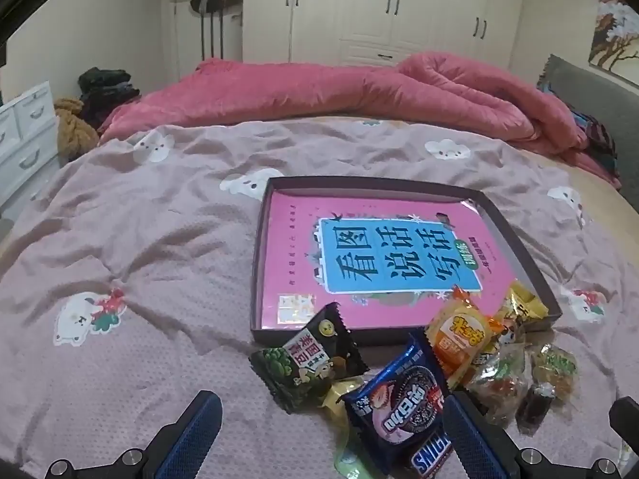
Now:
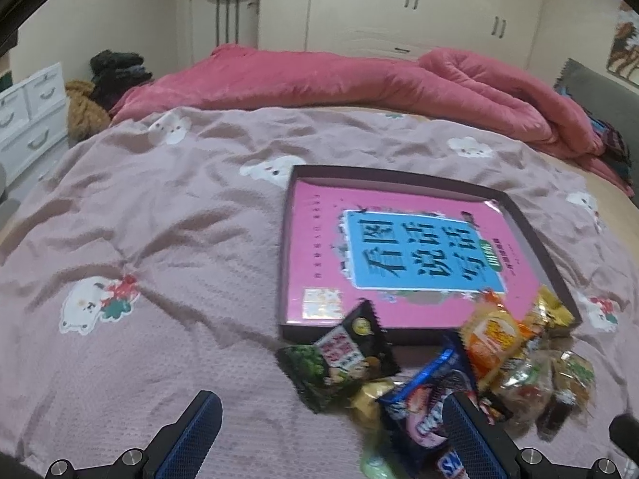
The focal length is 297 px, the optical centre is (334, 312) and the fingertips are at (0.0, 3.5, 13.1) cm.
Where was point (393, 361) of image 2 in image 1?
[361, 360]
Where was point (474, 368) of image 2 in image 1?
[441, 365]
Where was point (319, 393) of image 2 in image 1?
[290, 394]
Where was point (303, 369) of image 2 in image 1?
[274, 371]
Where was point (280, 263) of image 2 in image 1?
[255, 272]
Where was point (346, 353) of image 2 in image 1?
[313, 354]
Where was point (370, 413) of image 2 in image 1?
[339, 411]
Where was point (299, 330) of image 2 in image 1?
[271, 334]
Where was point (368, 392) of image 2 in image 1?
[337, 391]
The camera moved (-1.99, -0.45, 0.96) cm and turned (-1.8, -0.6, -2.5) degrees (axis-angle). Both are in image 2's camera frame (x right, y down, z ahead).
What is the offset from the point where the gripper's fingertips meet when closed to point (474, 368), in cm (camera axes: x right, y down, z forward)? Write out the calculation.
Same point in image 1: (441, 365)
Lens distortion: too large to triangulate
Estimated depth ≈ 18.5 cm
Right of the camera ≈ 9.5 cm
Down from the camera ≈ 3.8 cm
From the fingertips = (right, down, depth) - fingertips = (9.5, 3.8, 18.5) - (0.0, 3.5, 13.1) = (9.5, 0.3, 5.4) cm
Between the fingers? no
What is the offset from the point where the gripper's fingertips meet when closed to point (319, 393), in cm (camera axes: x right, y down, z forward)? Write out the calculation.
Same point in image 1: (290, 394)
Lens distortion: small
With the camera's turn undone = (290, 394) rotated by (1.8, 0.6, 2.5) degrees = (290, 382)
Parallax in x = 290 - 319 = -29 px
Pixels from centre = 290 - 334 = -44 px
Depth = (focal length * move right - pixels from centre * move ahead) / parallax = (297 * (-1.99) - (-44) * 0.96) / (-29) = (-591.03 - (-42.24)) / (-29) = -548.79 / (-29) = 18.9 cm
Right of the camera ≈ -1.0 cm
Down from the camera ≈ 5.3 cm
From the fingertips = (right, down, depth) - fingertips = (-1.0, 5.3, 18.9) - (0.0, 3.5, 13.1) = (-1.0, 1.8, 5.8) cm
Between the fingers? no
